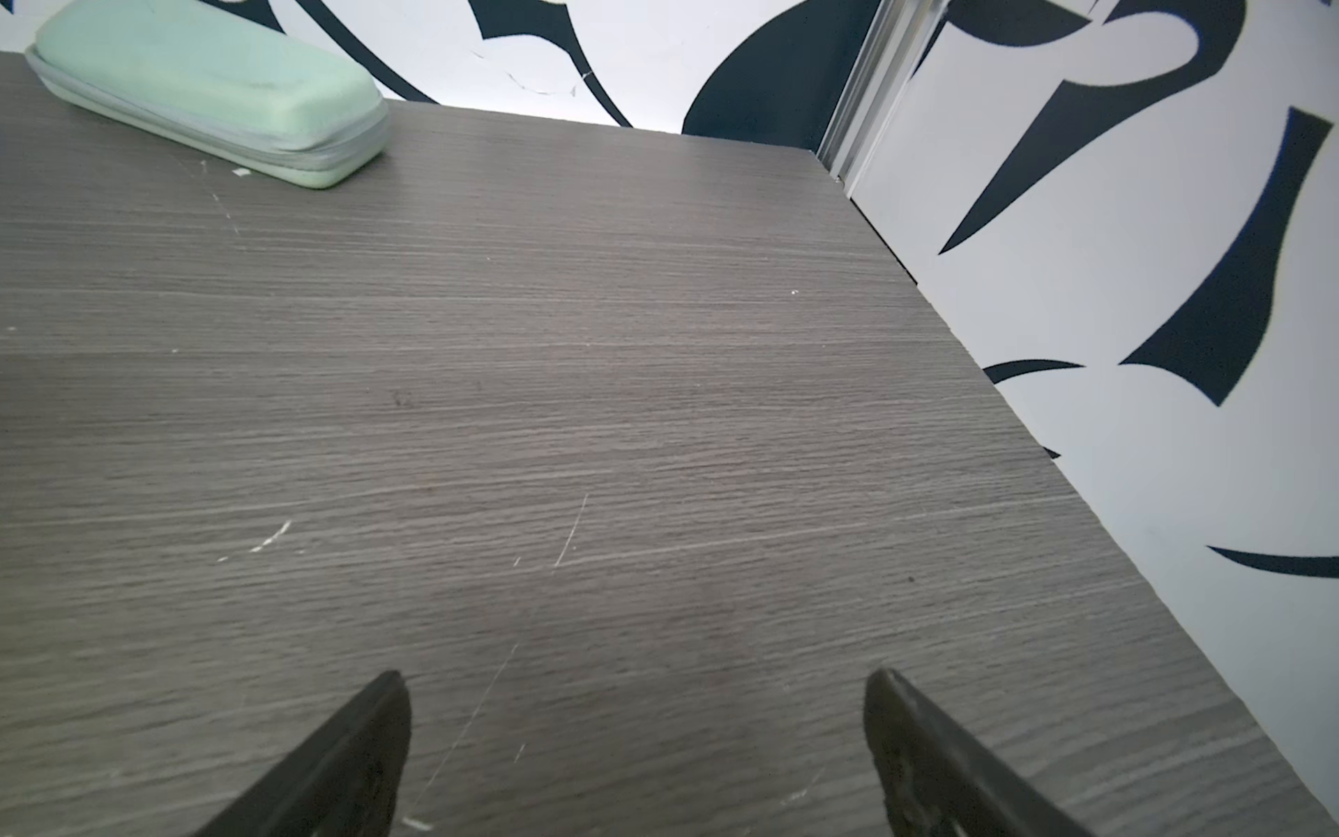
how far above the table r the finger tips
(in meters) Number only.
0.046

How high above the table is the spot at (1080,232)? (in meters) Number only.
0.057

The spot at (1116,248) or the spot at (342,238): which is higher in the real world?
spot at (1116,248)

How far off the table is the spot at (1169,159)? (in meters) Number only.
0.099

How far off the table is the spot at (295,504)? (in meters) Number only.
0.000

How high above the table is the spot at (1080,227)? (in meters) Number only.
0.058

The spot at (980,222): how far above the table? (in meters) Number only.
0.028

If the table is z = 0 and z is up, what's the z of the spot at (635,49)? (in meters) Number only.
0.043

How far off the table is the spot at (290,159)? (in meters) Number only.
0.018

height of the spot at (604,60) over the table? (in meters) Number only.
0.033

